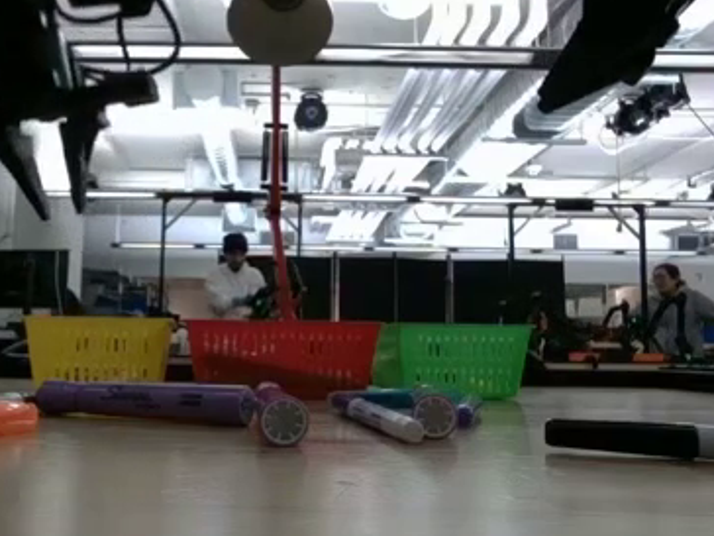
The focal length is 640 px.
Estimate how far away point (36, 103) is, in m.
0.479
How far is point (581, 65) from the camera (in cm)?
45.7
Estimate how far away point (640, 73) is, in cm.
51.9
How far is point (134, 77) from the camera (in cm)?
46.2
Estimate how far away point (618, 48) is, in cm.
44.2
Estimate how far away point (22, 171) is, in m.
0.484
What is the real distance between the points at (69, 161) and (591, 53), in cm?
38.6
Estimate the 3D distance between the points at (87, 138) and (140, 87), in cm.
7.1
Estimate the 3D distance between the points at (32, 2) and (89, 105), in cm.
7.8
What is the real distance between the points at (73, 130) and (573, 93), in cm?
38.4
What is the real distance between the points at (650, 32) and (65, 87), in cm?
41.1
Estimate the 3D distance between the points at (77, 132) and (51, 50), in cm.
6.3
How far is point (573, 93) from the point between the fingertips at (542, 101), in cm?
2.9
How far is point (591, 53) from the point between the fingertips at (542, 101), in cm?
4.8
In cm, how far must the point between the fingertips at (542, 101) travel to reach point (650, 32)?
8.3
